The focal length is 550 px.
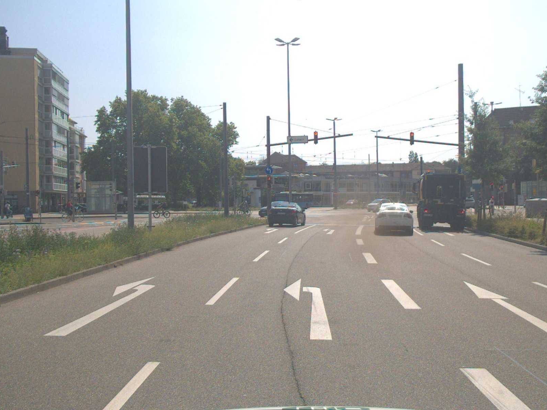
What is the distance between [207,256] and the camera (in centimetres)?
1529

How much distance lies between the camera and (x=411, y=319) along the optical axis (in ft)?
24.1

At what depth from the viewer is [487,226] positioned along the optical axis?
88.2ft

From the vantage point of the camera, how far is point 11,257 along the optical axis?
1141 cm

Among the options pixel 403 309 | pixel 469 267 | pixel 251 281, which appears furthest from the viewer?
pixel 469 267

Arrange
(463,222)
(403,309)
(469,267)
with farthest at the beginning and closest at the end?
(463,222) > (469,267) > (403,309)

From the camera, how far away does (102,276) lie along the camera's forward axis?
11.3 meters

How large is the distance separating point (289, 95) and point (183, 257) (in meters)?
33.9

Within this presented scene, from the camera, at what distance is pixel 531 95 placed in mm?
20050

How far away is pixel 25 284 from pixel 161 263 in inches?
182

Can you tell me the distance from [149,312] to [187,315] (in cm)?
64

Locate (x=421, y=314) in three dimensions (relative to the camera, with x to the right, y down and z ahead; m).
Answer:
(2.03, 1.44, 7.50)

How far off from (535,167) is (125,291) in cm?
1611

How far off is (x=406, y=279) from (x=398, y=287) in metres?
1.05

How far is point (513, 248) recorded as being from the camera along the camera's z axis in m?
18.3

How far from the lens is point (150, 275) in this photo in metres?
11.5

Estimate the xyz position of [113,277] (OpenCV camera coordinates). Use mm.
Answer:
(-3225, 1387, 11286)

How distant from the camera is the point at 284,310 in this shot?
7.89 metres

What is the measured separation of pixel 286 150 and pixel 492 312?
106ft

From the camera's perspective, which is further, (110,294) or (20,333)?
(110,294)

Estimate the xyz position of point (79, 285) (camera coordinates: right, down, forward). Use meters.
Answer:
(-3.53, 1.39, 10.24)

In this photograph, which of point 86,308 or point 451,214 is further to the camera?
point 451,214
